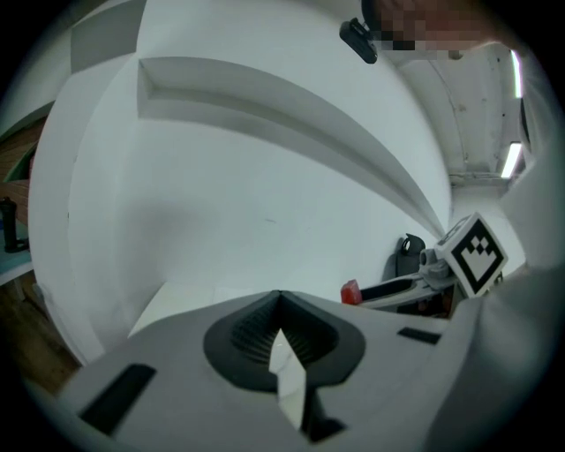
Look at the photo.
**which is deeper the meat at (350, 291) or the point at (216, 156)
1) the meat at (350, 291)
2) the point at (216, 156)**
2

**Please identify which of the point at (235, 180) and the point at (335, 211) is nearest the camera.
1) the point at (335, 211)
2) the point at (235, 180)**
2

**Of the point at (349, 263) and the point at (272, 172), which sits deeper in the scene?
1) the point at (349, 263)
2) the point at (272, 172)**
1

